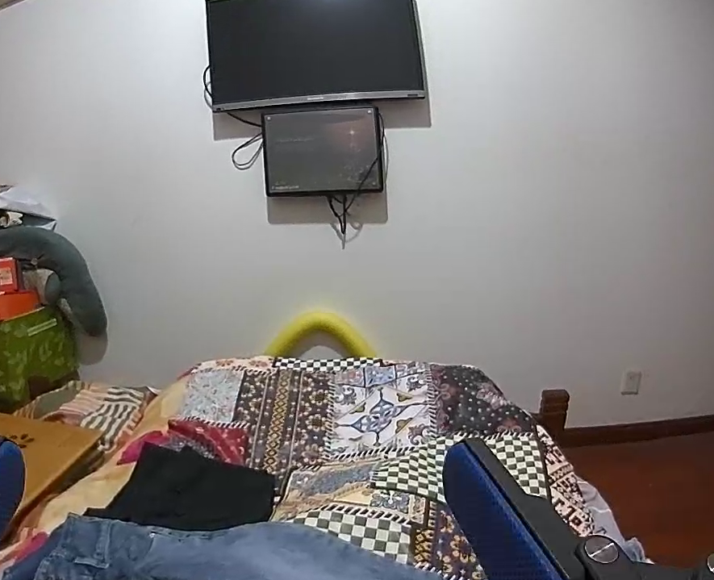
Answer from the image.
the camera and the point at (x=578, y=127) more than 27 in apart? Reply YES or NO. YES
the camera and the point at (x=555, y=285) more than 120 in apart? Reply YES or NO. NO
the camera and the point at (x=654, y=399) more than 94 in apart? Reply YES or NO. NO
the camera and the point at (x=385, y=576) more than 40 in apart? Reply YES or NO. NO
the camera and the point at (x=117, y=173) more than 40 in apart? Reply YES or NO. YES
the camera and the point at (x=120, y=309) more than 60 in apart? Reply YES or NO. YES
